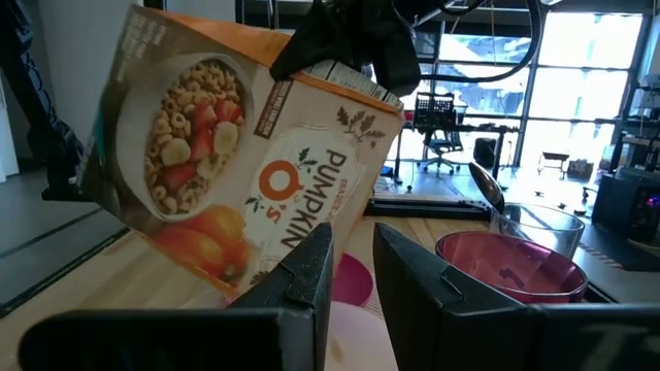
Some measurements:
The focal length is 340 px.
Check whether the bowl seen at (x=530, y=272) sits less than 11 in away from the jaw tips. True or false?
true
